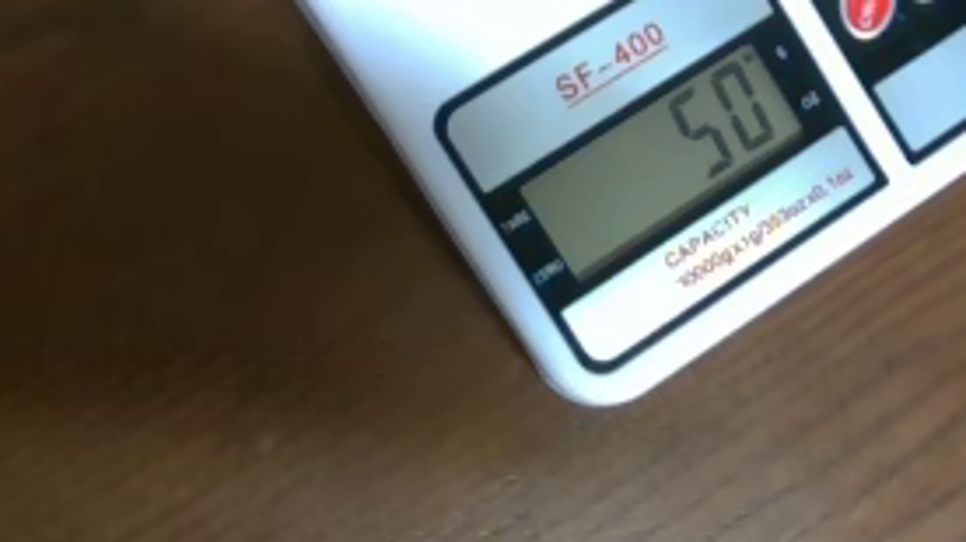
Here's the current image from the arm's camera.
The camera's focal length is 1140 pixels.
Measured along its longest side, the display is about 5.1 cm.
The width across the display works out to 1.9 cm.
The camera is separated from the scale by 20.8 cm.
